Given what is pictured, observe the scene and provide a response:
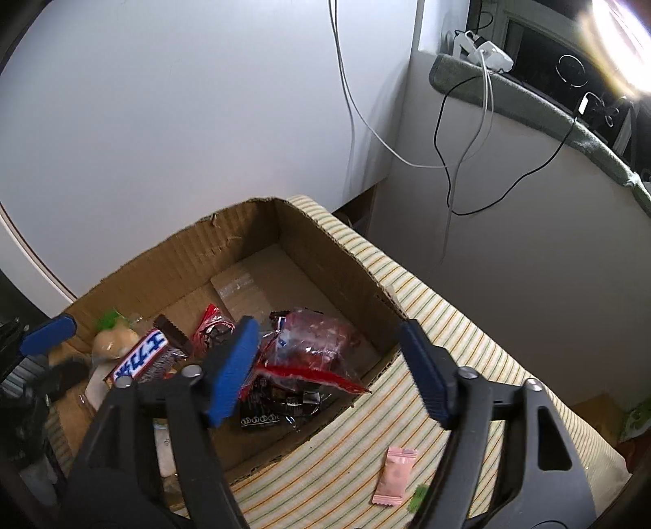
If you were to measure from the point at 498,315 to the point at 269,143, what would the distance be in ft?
2.08

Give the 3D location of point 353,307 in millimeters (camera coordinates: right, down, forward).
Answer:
(21, 40, 195)

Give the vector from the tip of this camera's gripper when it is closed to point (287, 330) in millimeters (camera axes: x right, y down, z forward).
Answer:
(-29, 15, 42)

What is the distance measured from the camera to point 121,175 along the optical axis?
163 mm

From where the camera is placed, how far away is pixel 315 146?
34.7 cm

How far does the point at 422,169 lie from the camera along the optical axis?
49.4 centimetres

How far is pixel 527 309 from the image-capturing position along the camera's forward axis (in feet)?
1.48

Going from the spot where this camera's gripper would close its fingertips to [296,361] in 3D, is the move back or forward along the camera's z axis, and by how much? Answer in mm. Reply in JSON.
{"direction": "forward", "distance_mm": 27}

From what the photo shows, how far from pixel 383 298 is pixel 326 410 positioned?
8.6cm

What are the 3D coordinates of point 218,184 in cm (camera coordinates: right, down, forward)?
(-12.6, -8.5, 26.5)

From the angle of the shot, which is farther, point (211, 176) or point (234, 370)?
point (211, 176)

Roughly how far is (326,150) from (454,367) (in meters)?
0.36

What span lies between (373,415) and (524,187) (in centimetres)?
45.1

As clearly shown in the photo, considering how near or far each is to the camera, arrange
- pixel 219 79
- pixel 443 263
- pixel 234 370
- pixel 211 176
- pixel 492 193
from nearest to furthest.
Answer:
pixel 234 370 → pixel 219 79 → pixel 211 176 → pixel 492 193 → pixel 443 263

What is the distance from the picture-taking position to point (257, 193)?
1.050 ft

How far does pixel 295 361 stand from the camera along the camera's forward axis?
0.16 metres

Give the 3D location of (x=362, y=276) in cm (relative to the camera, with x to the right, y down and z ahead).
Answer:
(2.4, 1.2, 16.8)

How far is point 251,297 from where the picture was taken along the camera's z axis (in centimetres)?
21.2

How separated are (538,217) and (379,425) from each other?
1.501ft

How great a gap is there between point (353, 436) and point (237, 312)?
0.14 m

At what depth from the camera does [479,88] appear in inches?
11.51

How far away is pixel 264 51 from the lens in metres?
0.19

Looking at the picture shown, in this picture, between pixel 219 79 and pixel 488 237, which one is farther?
pixel 488 237

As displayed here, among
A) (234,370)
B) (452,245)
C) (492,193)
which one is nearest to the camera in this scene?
(234,370)

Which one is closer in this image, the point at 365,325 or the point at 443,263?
the point at 365,325

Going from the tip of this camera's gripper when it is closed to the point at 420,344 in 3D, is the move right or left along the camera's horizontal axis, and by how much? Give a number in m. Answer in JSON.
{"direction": "right", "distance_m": 0.035}

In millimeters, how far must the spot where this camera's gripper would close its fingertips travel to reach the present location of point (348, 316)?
78
